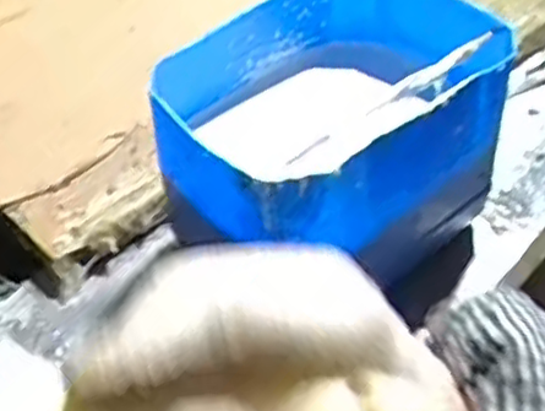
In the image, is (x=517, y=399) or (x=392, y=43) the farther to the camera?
(x=392, y=43)

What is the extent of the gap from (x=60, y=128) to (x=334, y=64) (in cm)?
19.4

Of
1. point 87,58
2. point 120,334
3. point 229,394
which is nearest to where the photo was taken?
point 229,394

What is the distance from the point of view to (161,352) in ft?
0.691

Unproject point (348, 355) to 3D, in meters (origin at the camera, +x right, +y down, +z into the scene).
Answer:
(0.021, 0.042, 0.228)

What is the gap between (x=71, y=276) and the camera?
0.494 meters

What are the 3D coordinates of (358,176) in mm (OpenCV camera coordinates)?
(41, -14, 393)

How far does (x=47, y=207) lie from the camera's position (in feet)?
1.696

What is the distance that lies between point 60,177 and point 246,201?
0.202 meters

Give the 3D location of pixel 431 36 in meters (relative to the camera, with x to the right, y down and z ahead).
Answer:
(0.098, -0.104, 0.508)

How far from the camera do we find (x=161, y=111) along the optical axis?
42.2 centimetres

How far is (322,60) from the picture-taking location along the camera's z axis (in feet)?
1.808

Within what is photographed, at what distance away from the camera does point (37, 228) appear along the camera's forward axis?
1.648ft

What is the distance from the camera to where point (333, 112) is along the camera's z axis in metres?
0.566

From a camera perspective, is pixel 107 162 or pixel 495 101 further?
pixel 107 162

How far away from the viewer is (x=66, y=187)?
1.750 feet

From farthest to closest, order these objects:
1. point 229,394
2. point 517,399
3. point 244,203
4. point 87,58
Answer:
point 87,58 → point 244,203 → point 517,399 → point 229,394

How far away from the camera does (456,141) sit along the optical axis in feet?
1.489

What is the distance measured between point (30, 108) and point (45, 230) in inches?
4.89

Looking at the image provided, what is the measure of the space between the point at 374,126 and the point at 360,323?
0.305 m

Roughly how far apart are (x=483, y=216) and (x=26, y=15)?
0.396 metres

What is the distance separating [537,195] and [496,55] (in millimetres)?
129
